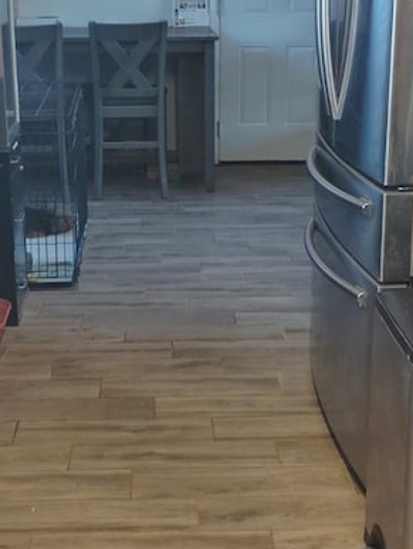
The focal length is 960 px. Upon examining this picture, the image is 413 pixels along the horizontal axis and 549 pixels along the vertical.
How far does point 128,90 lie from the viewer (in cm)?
535

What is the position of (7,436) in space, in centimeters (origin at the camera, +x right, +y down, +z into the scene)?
(-58, 47, 286)

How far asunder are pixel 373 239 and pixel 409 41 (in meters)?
0.48

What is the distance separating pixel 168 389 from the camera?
3158mm

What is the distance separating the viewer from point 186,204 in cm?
525

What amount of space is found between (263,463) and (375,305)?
69 centimetres

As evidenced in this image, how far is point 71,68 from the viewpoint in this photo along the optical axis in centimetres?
553

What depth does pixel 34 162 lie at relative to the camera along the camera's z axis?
15.2 ft

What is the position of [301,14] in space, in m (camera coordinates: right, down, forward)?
(0.59, -1.61, 5.91)

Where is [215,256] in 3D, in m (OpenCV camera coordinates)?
(0.04, -0.09, 4.42)

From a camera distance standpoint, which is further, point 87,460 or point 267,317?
point 267,317

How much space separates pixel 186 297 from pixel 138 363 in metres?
0.65

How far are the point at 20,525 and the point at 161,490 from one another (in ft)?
1.26

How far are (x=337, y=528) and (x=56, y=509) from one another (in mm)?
711

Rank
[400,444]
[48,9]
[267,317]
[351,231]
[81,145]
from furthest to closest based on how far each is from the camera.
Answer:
[48,9] → [81,145] → [267,317] → [351,231] → [400,444]

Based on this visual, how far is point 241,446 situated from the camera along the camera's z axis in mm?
2820

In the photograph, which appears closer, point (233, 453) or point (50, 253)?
point (233, 453)

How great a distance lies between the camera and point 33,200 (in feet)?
15.1

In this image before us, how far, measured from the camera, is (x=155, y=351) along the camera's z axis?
3430mm

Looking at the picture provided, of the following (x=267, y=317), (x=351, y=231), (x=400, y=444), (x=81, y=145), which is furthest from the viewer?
(x=81, y=145)

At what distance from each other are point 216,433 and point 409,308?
960 millimetres

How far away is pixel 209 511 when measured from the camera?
2.51m

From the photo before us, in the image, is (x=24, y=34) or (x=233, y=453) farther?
(x=24, y=34)
